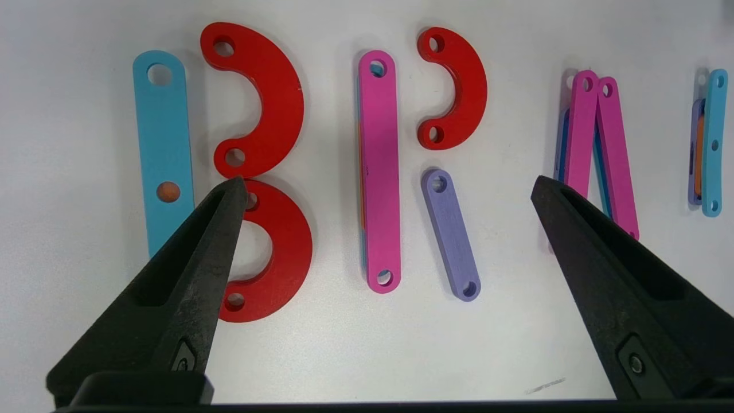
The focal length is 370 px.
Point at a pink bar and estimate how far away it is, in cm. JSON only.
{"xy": [378, 89], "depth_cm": 19.7}
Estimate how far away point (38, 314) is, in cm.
16.1
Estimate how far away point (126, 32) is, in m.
0.161
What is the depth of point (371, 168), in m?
0.200
